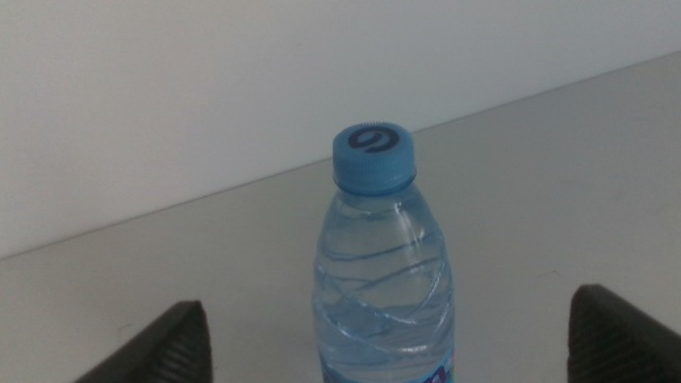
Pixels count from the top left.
teleop here, will the ribbed blue cap fit between the pads at 2.4 in open? Answer yes or no.
yes
